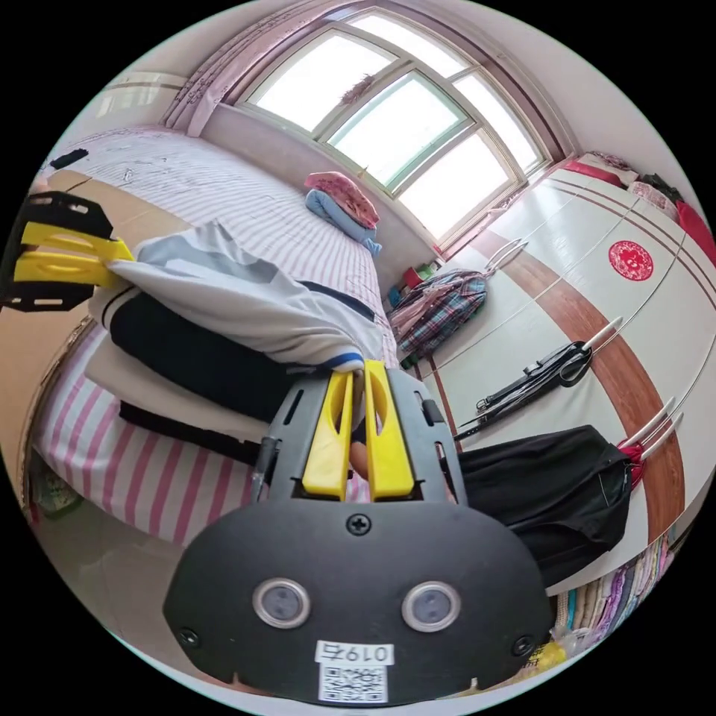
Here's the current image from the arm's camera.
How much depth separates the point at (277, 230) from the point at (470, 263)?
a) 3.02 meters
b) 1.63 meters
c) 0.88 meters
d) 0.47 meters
c
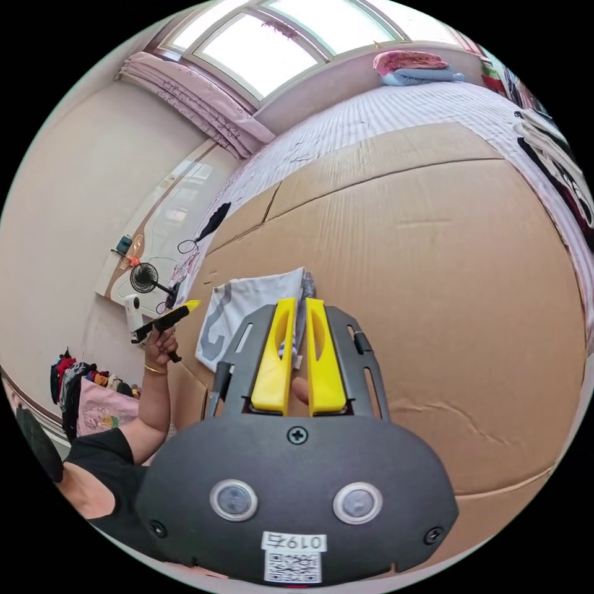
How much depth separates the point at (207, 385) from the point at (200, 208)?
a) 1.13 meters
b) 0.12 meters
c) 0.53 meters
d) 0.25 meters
a
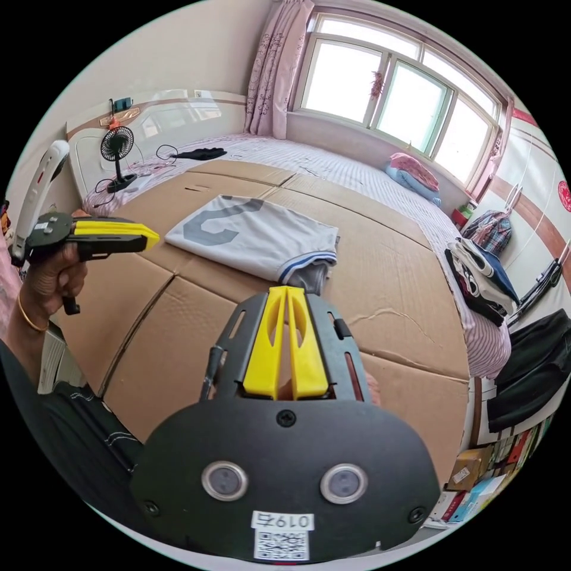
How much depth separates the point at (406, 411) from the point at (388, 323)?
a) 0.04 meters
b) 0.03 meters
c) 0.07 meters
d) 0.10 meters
d
